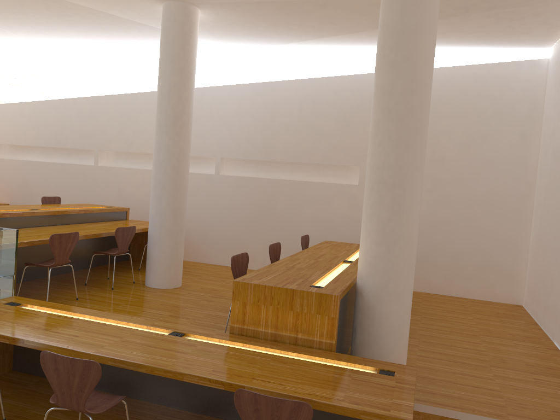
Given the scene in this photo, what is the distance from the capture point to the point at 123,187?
7904 millimetres

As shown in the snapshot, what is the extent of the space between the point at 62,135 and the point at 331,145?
15.2 feet

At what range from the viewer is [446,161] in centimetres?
643

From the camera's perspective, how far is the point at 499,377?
362cm

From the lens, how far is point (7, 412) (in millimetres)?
3280

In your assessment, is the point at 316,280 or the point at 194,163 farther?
the point at 194,163

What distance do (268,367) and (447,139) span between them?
4635 mm

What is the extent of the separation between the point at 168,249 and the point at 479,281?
4.00m

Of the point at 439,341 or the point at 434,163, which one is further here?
the point at 434,163

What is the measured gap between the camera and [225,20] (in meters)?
5.92

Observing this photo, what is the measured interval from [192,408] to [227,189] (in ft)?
14.0

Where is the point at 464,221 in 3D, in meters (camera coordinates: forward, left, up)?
(6.38, -2.42, -0.15)

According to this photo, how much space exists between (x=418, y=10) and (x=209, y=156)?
455cm

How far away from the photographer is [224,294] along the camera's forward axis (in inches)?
219

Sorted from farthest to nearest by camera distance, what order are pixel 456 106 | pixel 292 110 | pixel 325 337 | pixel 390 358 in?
1. pixel 292 110
2. pixel 456 106
3. pixel 390 358
4. pixel 325 337

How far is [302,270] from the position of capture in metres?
4.00

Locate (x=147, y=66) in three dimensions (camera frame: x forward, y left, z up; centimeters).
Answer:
(785, 215, 231)

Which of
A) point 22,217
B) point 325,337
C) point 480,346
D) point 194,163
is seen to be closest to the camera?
point 325,337

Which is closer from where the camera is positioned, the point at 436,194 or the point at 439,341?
the point at 439,341

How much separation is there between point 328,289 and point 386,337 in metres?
0.61

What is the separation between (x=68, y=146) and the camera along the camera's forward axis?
26.9 ft

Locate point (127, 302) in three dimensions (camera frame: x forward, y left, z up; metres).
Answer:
(4.91, 1.54, -0.93)

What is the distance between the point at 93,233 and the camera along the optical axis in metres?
5.36
